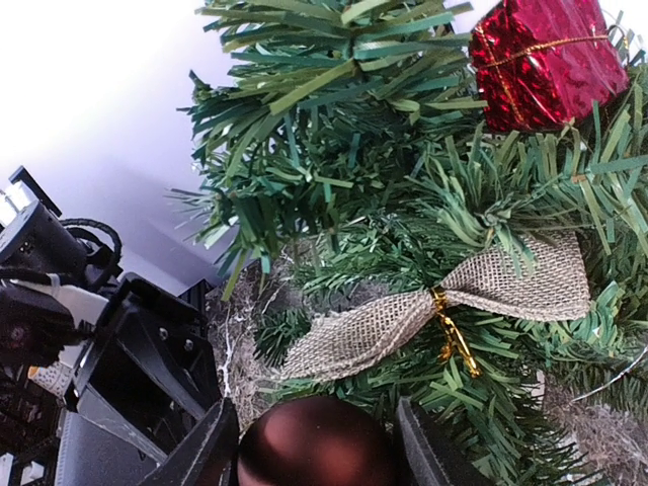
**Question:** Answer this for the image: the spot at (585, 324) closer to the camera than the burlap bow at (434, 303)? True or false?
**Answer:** True

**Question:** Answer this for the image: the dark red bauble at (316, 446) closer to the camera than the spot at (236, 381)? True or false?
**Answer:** True

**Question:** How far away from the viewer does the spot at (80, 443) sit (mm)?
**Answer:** 540 millimetres or so.

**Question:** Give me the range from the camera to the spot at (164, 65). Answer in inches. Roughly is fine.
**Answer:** The spot at (164, 65) sits about 20 inches away.

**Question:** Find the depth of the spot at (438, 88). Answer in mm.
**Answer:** 74 millimetres or so.

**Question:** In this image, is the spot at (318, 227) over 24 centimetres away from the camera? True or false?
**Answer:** False

